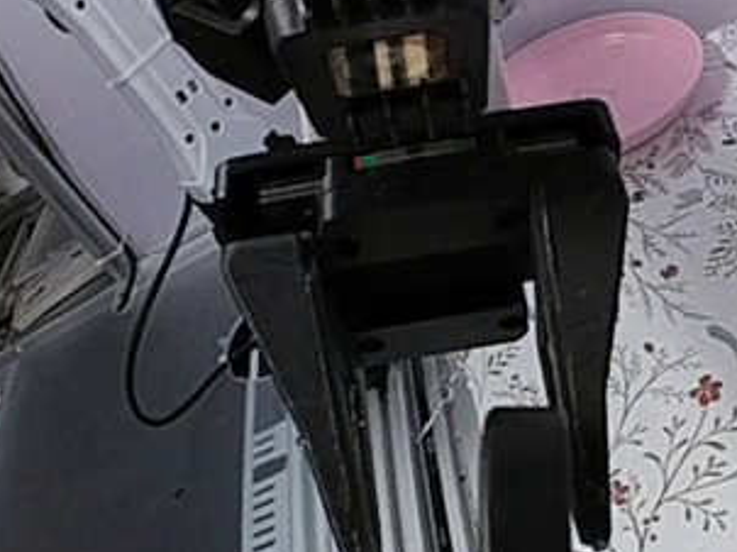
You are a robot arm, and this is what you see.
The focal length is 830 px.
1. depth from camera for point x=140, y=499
The depth is 0.608 m.
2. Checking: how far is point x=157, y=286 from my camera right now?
0.788 m.
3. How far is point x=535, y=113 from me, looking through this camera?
Looks like 0.199 m.
